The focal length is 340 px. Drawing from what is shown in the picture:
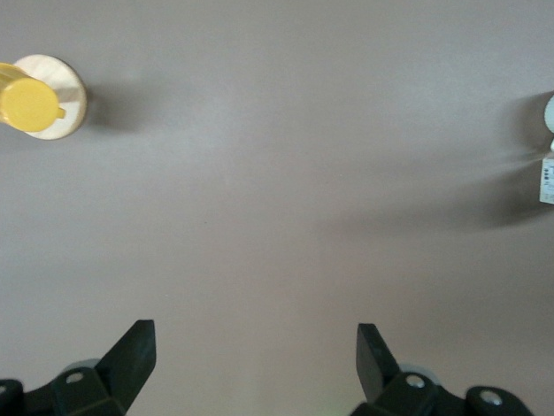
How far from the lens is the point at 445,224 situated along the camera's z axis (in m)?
0.571

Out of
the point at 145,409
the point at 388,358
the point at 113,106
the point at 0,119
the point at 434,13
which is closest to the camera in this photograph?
the point at 388,358

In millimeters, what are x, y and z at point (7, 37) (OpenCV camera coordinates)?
(-426, -269, 544)

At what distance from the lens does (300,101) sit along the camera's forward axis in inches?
21.47

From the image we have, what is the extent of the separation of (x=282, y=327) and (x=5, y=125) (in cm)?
58.5

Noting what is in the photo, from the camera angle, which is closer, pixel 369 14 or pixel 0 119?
pixel 0 119

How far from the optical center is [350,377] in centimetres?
63.1

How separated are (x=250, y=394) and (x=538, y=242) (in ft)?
1.897

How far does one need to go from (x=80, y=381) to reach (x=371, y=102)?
0.532m

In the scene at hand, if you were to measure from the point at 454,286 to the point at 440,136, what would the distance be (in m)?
0.258

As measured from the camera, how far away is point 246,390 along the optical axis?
645 mm

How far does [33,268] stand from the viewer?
61.6 centimetres

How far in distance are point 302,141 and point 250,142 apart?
0.274 feet

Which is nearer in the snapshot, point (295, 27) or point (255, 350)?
point (295, 27)

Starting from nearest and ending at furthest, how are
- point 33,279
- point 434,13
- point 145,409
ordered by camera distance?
point 434,13, point 33,279, point 145,409

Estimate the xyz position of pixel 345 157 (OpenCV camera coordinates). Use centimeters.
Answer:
(11.1, -8.1, 55.8)

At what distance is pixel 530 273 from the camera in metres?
0.580

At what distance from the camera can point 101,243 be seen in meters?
0.603

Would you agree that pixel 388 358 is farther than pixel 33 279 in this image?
No

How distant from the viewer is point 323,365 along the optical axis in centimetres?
62.9

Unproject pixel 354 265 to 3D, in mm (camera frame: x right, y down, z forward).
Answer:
(134, 99, 591)

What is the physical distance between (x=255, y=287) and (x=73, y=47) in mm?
491

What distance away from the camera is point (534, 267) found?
1.896 ft
